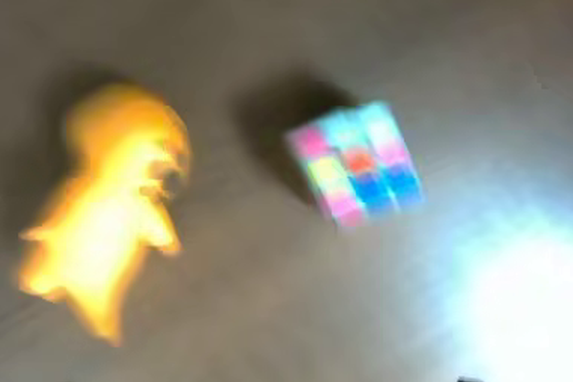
Can I get the width of the colour cube near column 347, row 147?
=> 58 millimeters
At what distance from the camera does the orange rubbery toy animal near column 106, row 219 appear?
=> 293 millimeters
